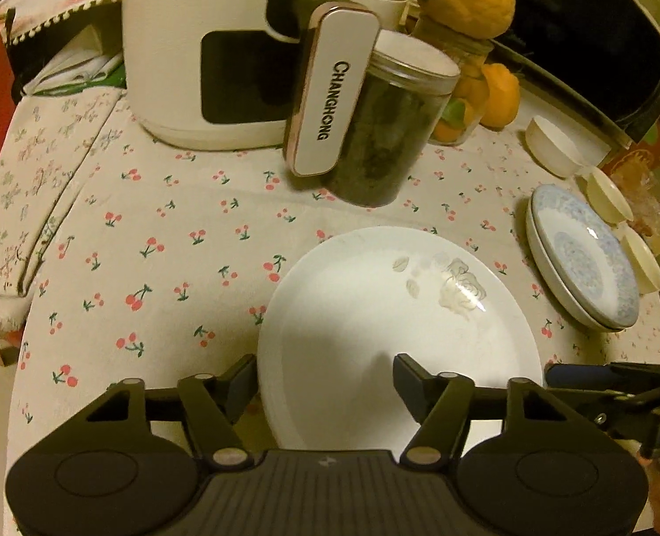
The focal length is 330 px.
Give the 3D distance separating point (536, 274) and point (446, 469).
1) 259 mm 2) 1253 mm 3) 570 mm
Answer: 1
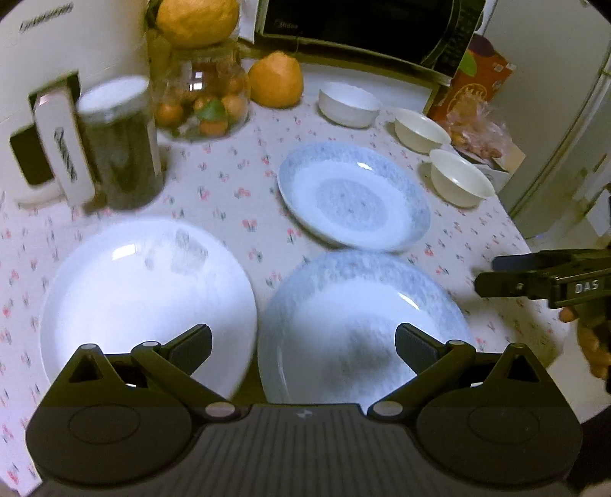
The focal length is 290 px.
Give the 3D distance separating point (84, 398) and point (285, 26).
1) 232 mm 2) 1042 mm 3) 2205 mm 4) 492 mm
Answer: 4
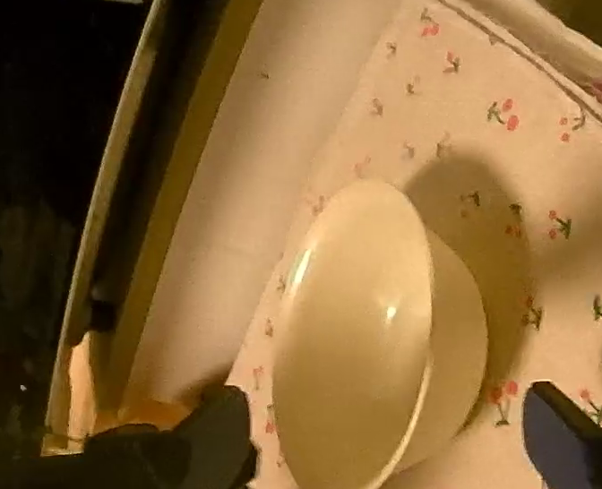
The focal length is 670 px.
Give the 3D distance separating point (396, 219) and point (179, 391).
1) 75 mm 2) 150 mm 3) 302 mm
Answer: 3
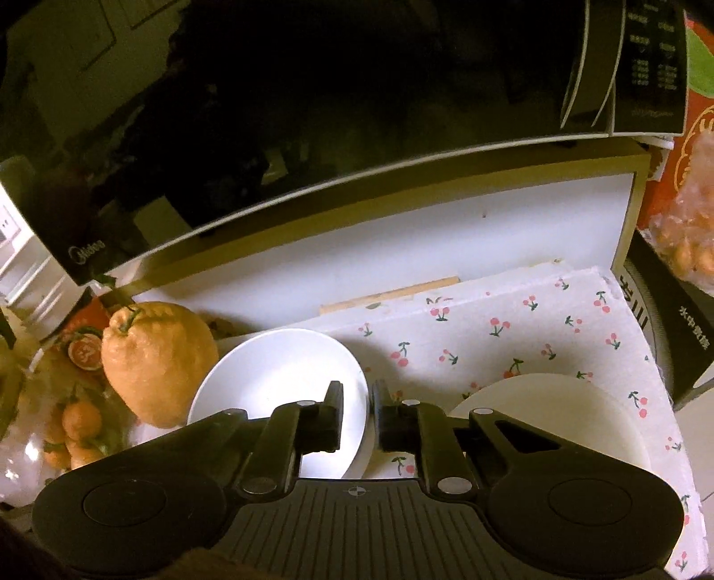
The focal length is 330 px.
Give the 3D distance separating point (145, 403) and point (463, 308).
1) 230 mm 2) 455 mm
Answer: 1
